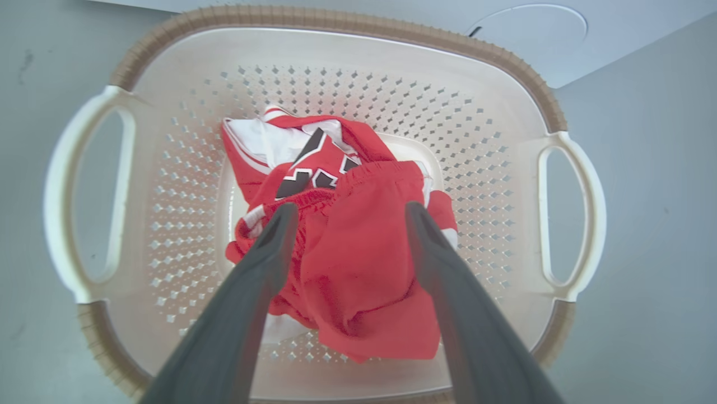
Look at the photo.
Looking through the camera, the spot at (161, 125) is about 191 millimeters away.
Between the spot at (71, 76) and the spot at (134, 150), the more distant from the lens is the spot at (71, 76).
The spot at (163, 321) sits 179 millimeters from the camera.
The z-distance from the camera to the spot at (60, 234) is 125 millimeters.
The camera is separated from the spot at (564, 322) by 172 millimeters.
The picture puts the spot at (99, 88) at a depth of 289 millimeters.
